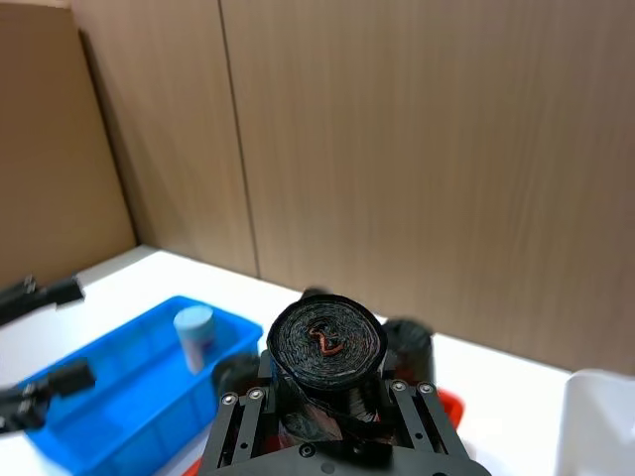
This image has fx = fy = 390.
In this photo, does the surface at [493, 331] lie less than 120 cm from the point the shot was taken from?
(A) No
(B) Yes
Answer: (B)
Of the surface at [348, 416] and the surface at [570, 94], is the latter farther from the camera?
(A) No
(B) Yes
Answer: (B)
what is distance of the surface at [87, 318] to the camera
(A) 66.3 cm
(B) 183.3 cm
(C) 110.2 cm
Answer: (A)
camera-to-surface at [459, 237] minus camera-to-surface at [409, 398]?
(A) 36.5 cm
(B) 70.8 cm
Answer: (A)
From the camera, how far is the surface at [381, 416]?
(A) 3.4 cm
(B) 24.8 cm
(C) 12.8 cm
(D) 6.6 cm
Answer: (C)
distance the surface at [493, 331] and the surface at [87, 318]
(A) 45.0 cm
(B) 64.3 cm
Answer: (B)
